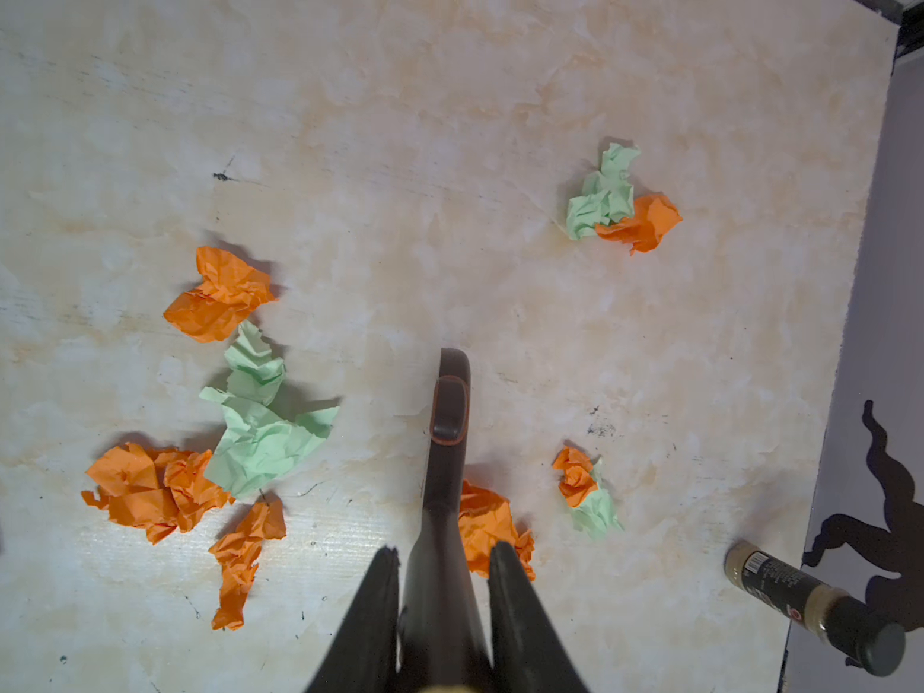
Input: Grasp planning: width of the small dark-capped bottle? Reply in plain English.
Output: For the small dark-capped bottle, the width is 0.036 m.
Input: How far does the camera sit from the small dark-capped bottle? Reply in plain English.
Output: Looking through the camera, the small dark-capped bottle is about 0.288 m away.
